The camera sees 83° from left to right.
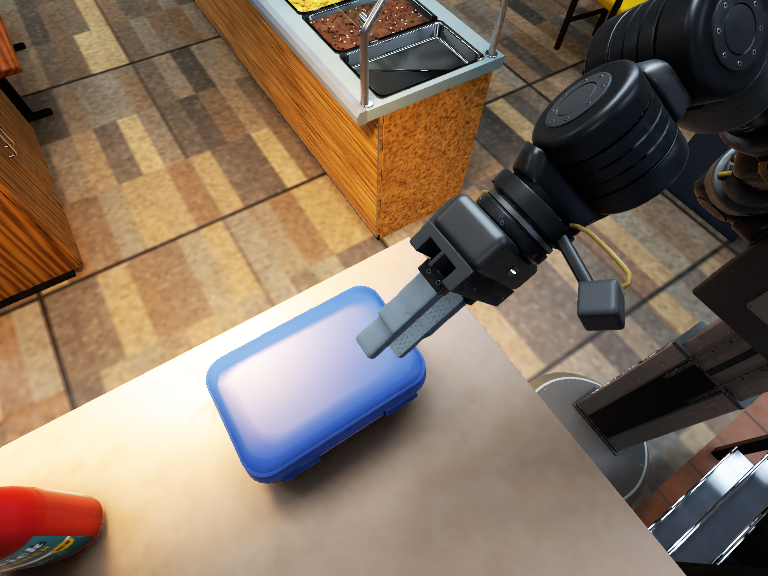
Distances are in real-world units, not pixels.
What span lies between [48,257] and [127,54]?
75.22 inches

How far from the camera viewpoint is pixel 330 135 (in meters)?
2.24

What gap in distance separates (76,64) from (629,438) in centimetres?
399.9

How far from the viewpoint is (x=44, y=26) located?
3292 millimetres

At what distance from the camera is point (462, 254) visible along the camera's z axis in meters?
0.27

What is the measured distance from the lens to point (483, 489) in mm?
464

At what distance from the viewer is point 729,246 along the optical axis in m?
2.46

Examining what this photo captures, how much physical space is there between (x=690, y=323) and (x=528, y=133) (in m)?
1.49

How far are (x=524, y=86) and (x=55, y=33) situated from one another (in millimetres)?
3478

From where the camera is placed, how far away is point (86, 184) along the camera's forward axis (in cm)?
254.3

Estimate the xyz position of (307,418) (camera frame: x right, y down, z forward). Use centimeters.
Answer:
(-7.4, 12.6, 42.2)

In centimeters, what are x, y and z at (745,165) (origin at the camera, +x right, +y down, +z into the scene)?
(34.5, -11.7, 41.7)

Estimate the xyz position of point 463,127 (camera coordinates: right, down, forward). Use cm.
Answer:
(37.3, -75.4, 205.3)

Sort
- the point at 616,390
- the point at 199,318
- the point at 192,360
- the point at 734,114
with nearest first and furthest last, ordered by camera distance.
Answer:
the point at 734,114 → the point at 192,360 → the point at 616,390 → the point at 199,318

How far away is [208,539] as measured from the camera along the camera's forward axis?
0.43 meters

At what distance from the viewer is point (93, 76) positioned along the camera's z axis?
302.3cm

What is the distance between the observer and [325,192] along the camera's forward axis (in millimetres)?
2567

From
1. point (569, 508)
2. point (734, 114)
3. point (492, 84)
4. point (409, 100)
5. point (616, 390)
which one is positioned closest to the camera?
point (734, 114)

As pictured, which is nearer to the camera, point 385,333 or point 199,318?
point 385,333

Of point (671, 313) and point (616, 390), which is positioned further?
point (671, 313)

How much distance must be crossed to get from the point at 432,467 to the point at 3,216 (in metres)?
2.15

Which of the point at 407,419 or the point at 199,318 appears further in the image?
the point at 199,318

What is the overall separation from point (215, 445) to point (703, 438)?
2.21 m
